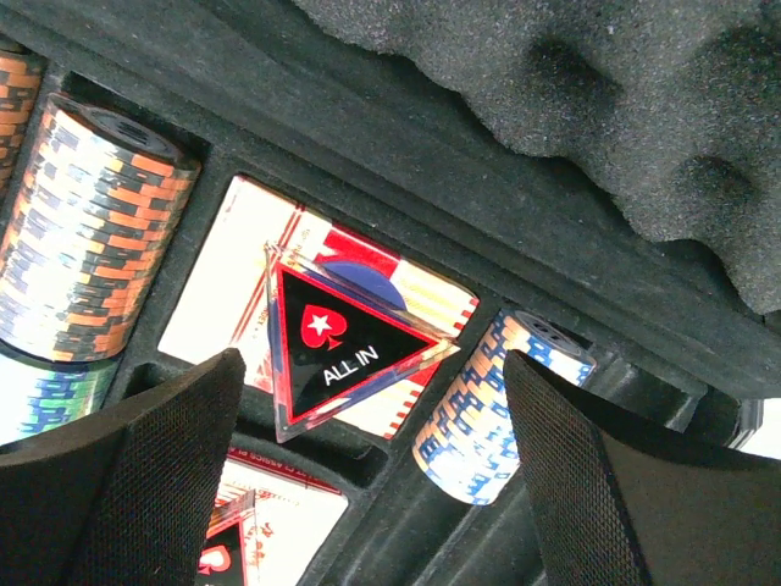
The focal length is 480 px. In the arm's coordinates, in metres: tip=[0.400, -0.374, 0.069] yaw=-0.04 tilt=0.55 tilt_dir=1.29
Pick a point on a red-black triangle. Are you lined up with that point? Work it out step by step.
Red-black triangle: pixel (323, 372)
Where the gripper would land: (370, 348)
Offset right in the image ≈ -0.016 m
Offset up in the image ≈ -0.008 m
Image right, in the arm's axes = (cos(yaw), sin(yaw)) = (cos(-0.04), sin(-0.04)) = (0.999, -0.040)
Image up, in the arm's axes = (-sin(yaw), cos(yaw)) = (0.040, 0.999)
Move = offset right × image right + offset up × image up = -0.016 × (0.999, -0.040) + (-0.008) × (0.040, 0.999) = (-0.016, -0.007) m
Target = tip + move = (0.400, -0.374) + (-0.016, -0.007) = (0.384, -0.381) m
Length of the move = √((-0.016)² + (-0.007)²) = 0.017 m
Lined up (within 0.02 m)? 0.017 < 0.02, so yes
